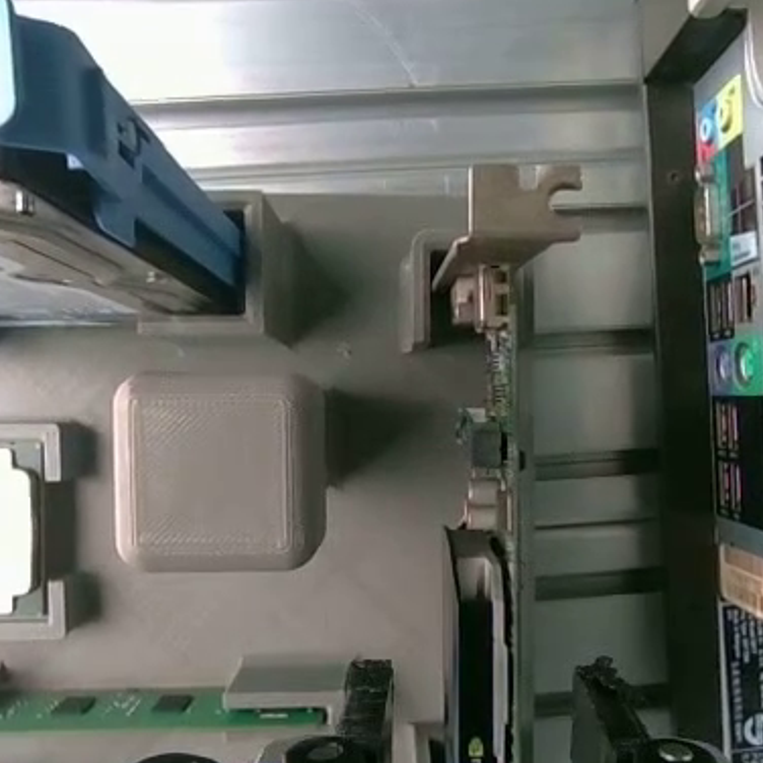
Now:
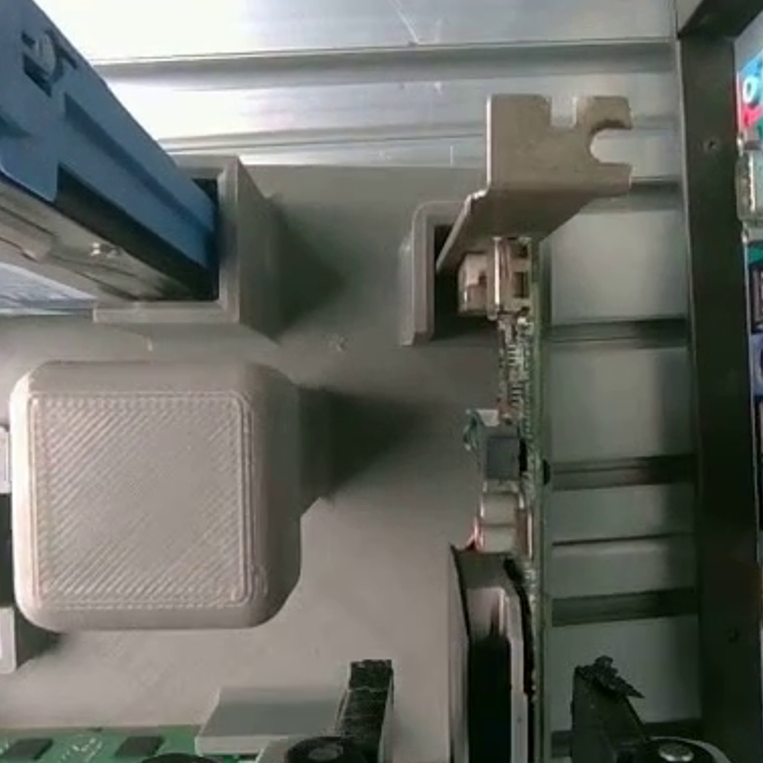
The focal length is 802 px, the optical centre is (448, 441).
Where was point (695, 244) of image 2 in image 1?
[659, 264]
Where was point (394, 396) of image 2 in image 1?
[396, 397]
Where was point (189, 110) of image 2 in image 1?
[215, 145]
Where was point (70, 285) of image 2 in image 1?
[120, 302]
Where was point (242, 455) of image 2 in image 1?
[285, 441]
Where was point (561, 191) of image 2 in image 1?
[528, 238]
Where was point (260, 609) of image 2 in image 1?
[299, 555]
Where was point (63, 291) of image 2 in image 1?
[113, 307]
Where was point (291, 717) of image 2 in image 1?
[305, 678]
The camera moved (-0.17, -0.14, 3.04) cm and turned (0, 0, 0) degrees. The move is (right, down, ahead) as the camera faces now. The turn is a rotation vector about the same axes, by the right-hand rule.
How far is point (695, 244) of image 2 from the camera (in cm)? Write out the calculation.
In image 1: (659, 264)
Lens distortion: small
With the camera's turn undone = (659, 264) rotated by (0, 0, 0) degrees = (659, 264)
Shift in x = 659 - 695 = -36 px
Pixels from centre = 659 - 448 = 211 px
Depth = (focal length * move right - pixels from centre * move ahead) / shift = (802 * (-0.17) - 211 * 3.04) / (-36) = (-136.34 - 641.44) / (-36) = -777.78 / (-36) = 21.6 cm
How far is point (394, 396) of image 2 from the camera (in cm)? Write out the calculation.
In image 1: (396, 397)
Lens distortion: small
With the camera's turn undone = (396, 397) rotated by (0, 0, 0) degrees = (396, 397)
Shift in x = 396 - 394 = 2 px, too small to triangulate
Depth by eye ≈ 22.4 cm
